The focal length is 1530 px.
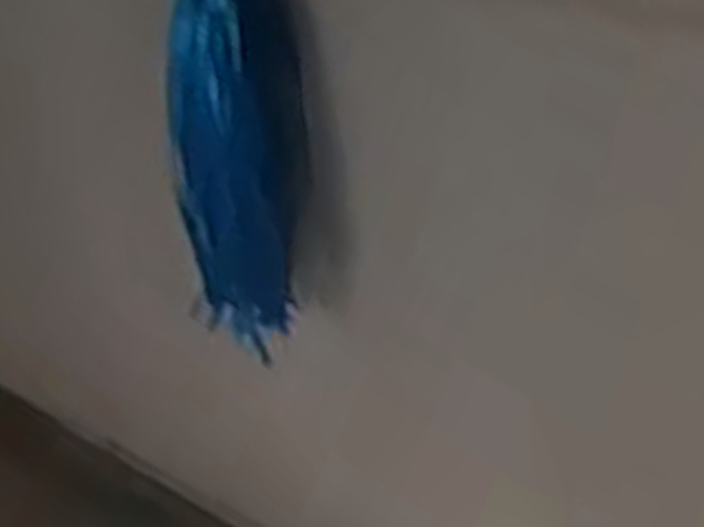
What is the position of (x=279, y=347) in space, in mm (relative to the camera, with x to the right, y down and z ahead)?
(-69, 79, 1439)

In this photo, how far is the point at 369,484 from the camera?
1498 millimetres

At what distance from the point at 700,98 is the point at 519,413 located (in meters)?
0.345

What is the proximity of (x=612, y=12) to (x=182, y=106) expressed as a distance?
1.376 feet

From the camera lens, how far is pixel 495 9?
1.407m

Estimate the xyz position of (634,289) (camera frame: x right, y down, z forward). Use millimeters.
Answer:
(272, 26, 1472)

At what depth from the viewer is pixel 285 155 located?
1.362 m

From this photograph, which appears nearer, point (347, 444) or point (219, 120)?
point (219, 120)

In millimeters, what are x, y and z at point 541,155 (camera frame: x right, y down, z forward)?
(179, -102, 1449)

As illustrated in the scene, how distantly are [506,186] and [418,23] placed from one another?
18.0 centimetres

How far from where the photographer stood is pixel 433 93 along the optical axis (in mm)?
1417

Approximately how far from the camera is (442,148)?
1.434 meters

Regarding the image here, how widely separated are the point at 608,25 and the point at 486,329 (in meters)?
0.307

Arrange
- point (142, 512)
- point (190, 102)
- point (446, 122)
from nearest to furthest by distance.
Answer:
1. point (190, 102)
2. point (446, 122)
3. point (142, 512)

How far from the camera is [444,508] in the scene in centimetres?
149.4

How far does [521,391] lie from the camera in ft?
4.844

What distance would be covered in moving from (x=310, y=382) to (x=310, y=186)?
19.4cm

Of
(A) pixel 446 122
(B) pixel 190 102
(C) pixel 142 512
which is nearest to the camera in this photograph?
(B) pixel 190 102

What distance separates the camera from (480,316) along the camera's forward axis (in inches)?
57.89

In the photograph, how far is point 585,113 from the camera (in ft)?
4.746

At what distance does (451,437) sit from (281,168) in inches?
12.76
